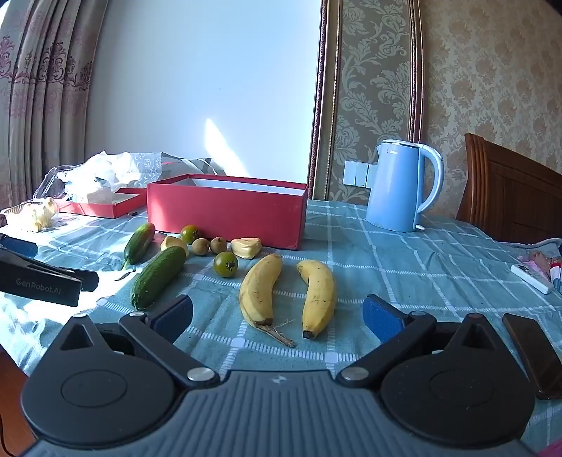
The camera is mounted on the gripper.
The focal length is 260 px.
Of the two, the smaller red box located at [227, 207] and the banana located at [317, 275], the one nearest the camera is the banana.
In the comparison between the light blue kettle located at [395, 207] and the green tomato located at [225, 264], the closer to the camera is the green tomato.
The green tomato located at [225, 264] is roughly 3 cm across.
